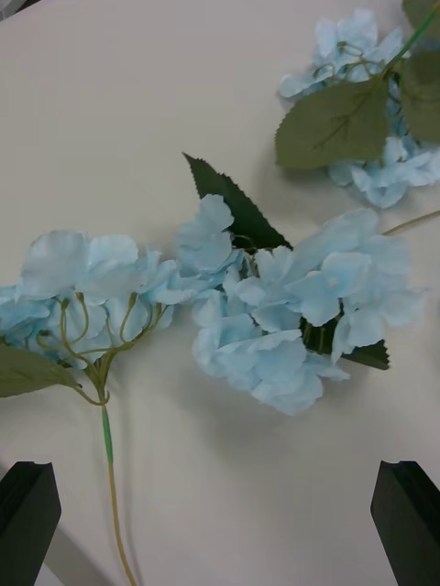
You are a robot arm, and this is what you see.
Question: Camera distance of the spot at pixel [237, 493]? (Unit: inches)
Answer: 10.2 in

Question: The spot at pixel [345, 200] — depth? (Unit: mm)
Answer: 336 mm

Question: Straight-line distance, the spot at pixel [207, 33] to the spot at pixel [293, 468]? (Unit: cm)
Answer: 41.4 cm

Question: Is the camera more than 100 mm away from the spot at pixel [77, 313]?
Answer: yes

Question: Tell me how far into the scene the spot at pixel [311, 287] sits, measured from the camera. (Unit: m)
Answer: 0.217 m

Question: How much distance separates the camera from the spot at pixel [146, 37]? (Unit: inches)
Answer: 13.7 in

